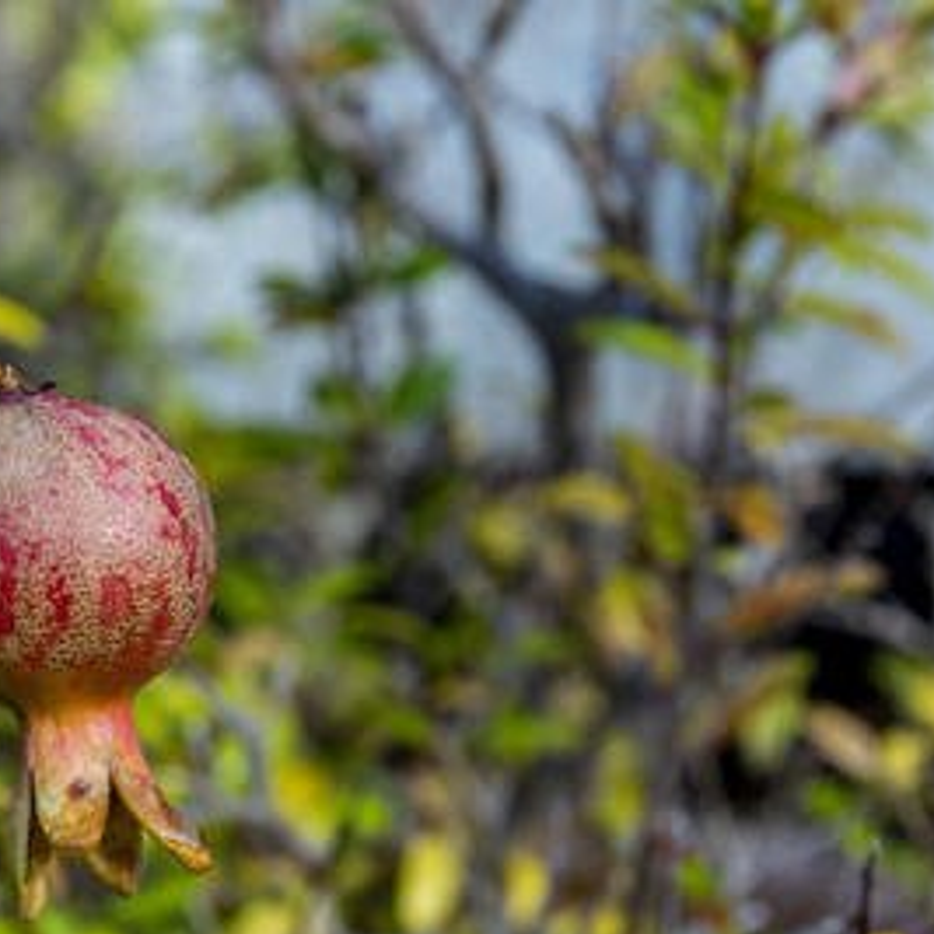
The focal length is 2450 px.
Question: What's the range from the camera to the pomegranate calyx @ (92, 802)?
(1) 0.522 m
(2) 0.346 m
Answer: (2)

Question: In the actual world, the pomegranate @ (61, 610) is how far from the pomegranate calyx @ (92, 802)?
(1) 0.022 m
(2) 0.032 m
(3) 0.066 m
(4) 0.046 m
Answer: (2)

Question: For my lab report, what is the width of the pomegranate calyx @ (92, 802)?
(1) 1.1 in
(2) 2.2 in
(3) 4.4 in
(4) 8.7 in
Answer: (1)

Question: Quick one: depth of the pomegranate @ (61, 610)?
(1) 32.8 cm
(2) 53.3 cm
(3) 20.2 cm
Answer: (1)

